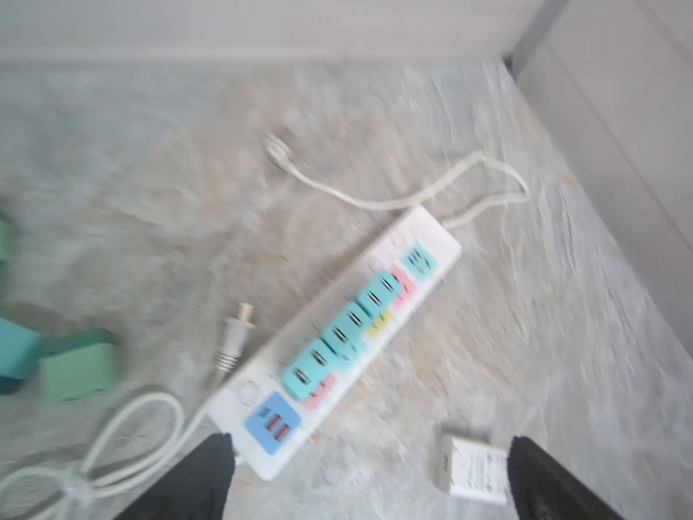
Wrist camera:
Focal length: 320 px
[request] Is the strip at (424, 235) rightward of where the gripper currently is?
a. Yes
b. No
[reply] a
[request] How much more forward travel do the fingers need to be level with the strip at (424, 235)?
a. 11.2 in
b. 33.6 in
c. 19.4 in
[reply] a
